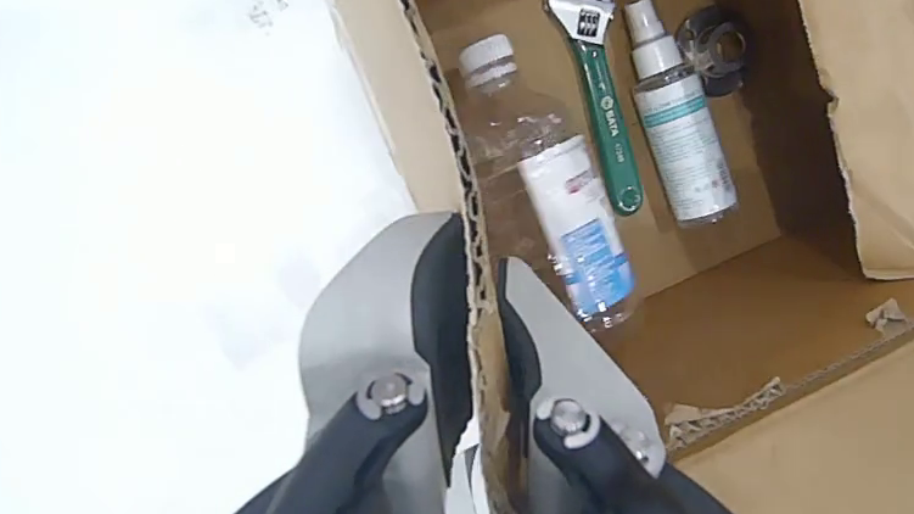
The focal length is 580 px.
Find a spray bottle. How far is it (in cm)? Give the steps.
Location: (680, 124)
Endpoints: (637, 0), (711, 222)
Apparent size = sqrt((711 - 637)^2 + (222 - 0)^2) = 234 px
Real size ≈ 13.4 cm
Depth = focal length * real size / apparent size = 580 * 13.4 / 234 = 33.2 cm
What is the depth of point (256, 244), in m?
0.35
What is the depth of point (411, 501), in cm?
9.1
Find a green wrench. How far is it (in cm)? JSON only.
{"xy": [598, 87], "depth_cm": 33.4}
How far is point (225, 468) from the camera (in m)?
0.38
